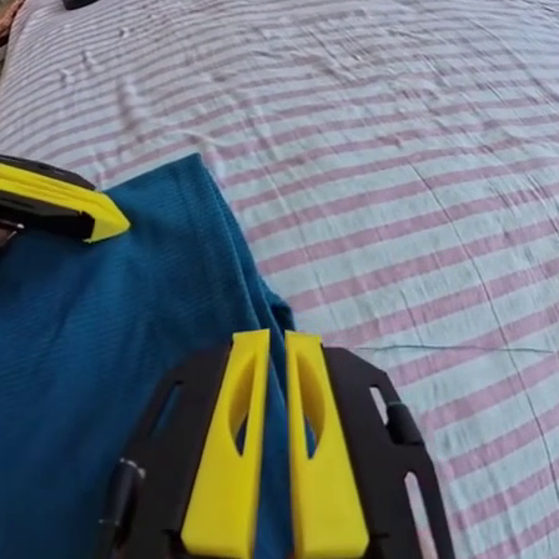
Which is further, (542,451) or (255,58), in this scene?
(255,58)

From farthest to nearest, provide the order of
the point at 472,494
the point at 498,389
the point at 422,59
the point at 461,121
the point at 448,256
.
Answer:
the point at 422,59 → the point at 461,121 → the point at 448,256 → the point at 498,389 → the point at 472,494

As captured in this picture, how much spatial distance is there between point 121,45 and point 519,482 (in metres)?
0.834

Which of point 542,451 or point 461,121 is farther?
point 461,121

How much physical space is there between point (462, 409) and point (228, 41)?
1.910 ft

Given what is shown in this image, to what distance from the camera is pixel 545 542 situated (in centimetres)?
17.3

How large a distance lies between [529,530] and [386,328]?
0.662 feet

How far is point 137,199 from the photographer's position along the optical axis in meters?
0.329

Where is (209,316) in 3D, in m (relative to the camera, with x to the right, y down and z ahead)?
(-0.055, 0.028, 0.269)

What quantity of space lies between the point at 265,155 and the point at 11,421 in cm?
35.3

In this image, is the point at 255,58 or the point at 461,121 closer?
the point at 461,121

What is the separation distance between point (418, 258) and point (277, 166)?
167 mm

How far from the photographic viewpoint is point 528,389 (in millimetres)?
231

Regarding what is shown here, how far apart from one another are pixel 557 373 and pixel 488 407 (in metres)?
0.078

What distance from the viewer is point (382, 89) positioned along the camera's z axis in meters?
0.413

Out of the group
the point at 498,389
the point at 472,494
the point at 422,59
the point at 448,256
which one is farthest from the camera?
the point at 422,59

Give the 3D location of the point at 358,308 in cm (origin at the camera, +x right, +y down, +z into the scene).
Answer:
(6.2, 2.2, 27.0)

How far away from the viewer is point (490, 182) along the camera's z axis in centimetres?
32.5

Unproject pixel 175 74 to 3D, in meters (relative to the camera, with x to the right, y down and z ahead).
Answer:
(-0.150, -0.306, 0.466)

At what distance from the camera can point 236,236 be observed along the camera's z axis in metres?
0.300

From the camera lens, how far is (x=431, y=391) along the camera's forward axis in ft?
0.780

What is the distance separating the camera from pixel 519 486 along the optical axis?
19.8cm

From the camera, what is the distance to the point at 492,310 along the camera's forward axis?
26.2cm
